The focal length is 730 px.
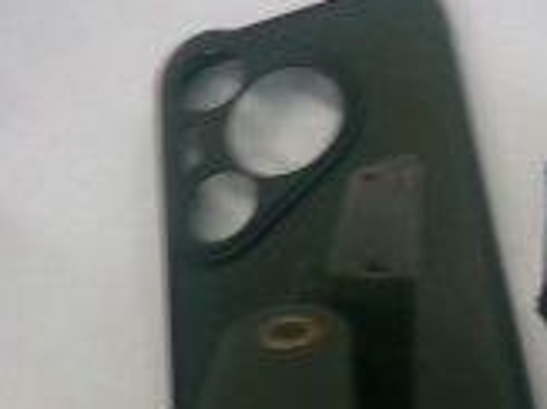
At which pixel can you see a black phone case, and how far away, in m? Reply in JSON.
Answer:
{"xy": [276, 135], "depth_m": 0.190}

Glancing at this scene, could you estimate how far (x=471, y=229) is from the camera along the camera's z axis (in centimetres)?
14.8

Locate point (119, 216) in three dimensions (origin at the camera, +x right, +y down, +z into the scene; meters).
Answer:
(-0.039, 0.003, 0.202)

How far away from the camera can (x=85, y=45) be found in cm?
23.2

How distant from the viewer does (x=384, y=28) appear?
0.175m

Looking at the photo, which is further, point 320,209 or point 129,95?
point 129,95

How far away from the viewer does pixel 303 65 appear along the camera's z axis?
185 mm

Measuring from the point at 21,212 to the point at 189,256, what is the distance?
65 millimetres

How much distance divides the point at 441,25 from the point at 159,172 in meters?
0.078

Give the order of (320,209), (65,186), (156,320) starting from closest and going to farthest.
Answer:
(320,209) < (156,320) < (65,186)

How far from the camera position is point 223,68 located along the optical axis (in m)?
0.201

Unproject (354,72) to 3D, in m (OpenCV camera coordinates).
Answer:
(0.019, -0.031, 0.174)

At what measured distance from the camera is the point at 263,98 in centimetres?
19.6

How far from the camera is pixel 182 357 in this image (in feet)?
0.552

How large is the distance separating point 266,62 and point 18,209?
8.2cm

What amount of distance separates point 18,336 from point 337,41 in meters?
0.110

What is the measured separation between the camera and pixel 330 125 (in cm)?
18.4

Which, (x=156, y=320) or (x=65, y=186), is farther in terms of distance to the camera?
(x=65, y=186)
